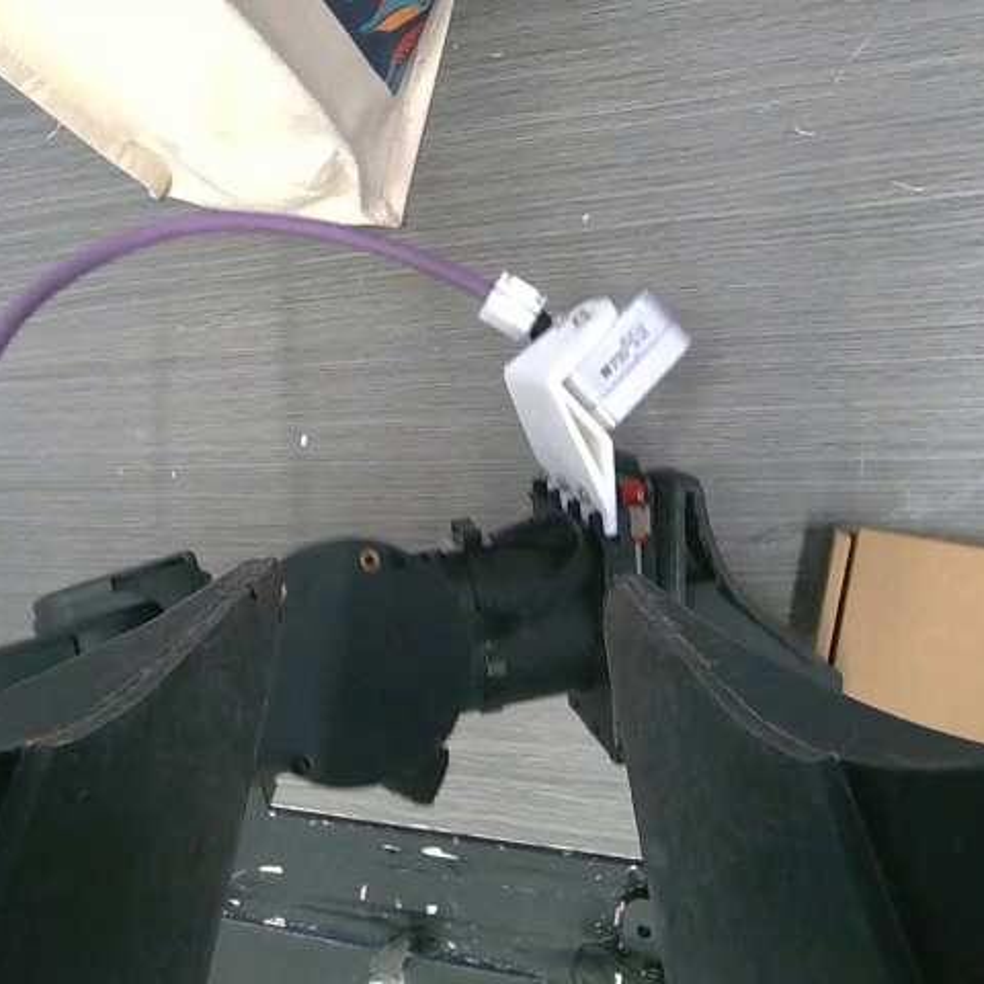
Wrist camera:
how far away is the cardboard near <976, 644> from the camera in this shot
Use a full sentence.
The distance from the camera to the cardboard near <976, 644> is 0.300 m.
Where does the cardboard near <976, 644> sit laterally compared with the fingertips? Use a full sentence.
The left-right offset of the cardboard near <976, 644> with respect to the end effector is 0.200 m right.
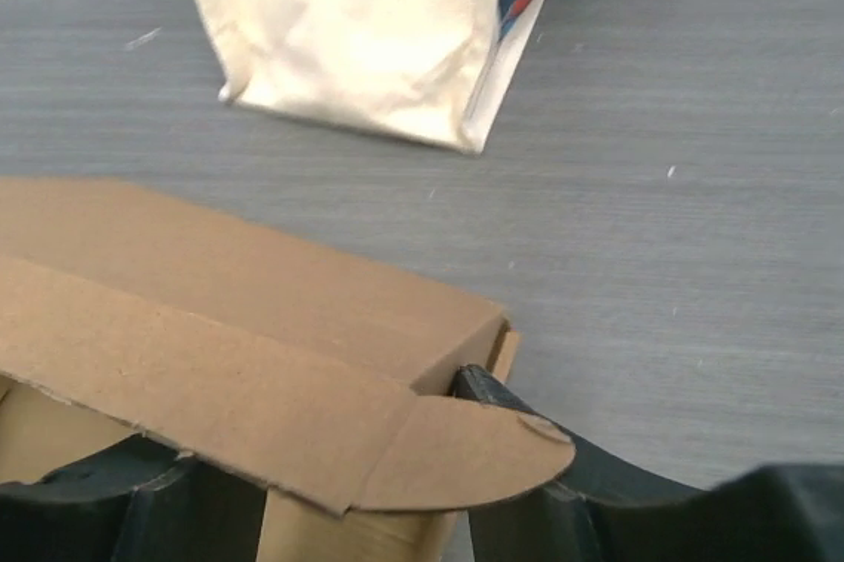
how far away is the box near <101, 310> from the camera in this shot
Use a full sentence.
The distance from the camera to the box is 0.101 m.
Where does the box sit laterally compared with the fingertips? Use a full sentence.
The left-right offset of the box with respect to the end effector is 0.045 m left.
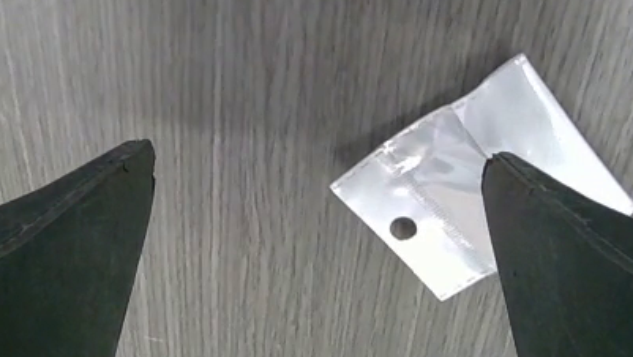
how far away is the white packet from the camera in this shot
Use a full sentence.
The distance from the camera to the white packet is 0.178 m.
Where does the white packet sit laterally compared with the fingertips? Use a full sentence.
The left-right offset of the white packet with respect to the end effector is 0.028 m right.
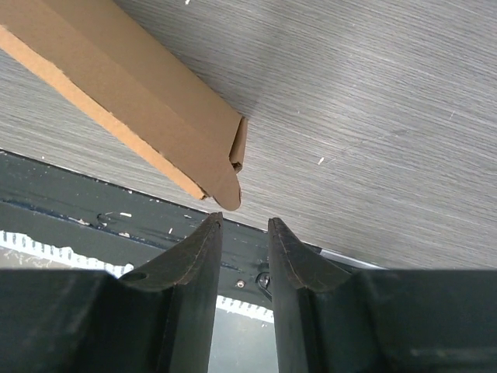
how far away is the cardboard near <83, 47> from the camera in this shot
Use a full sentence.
The distance from the camera to the cardboard is 0.165 m.
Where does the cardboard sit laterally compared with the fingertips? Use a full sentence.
The left-right offset of the cardboard with respect to the end effector is 0.089 m left.
